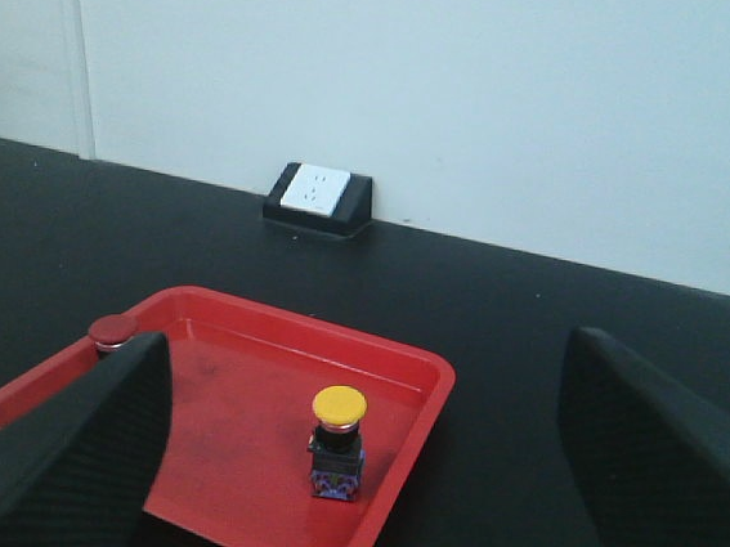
* **sideways move to the yellow cap at 340,406:** Left by 0.6 in.
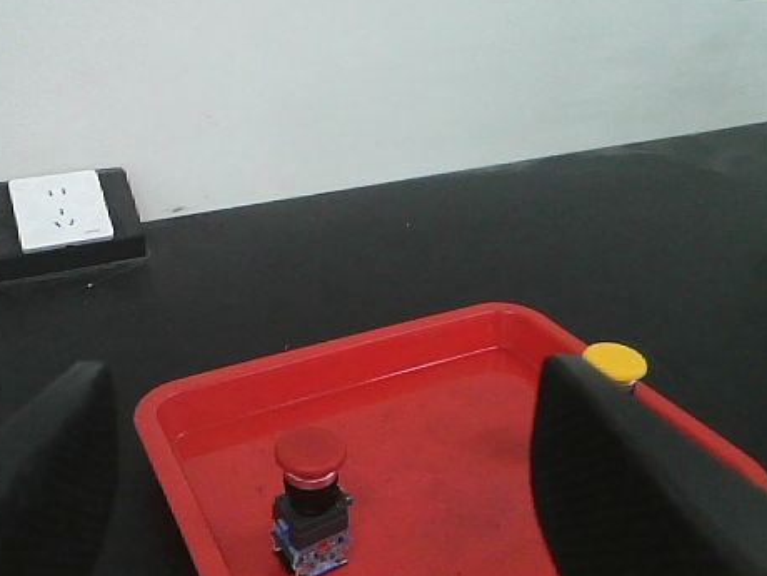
* **sideways move to the red cap at 309,453:** Left by 0.3 in.
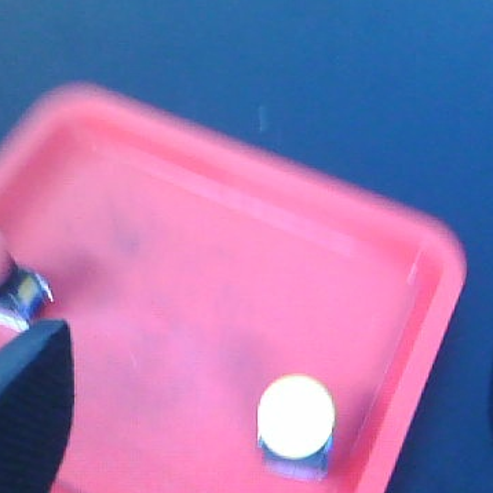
* **sideways move to the red tray at 215,267:** Left by 1.7 in.
